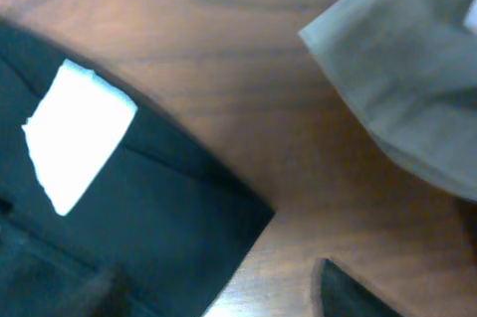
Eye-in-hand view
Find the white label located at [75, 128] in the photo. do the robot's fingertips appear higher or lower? The robot's fingertips are lower in the photo.
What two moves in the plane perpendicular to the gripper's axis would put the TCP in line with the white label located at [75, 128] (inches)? To center the white label located at [75, 128] on the tool axis, the gripper moves 2.8 inches left and 0.9 inches up.
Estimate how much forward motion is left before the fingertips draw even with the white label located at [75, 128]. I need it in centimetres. The white label located at [75, 128] is 8.0 centimetres ahead.
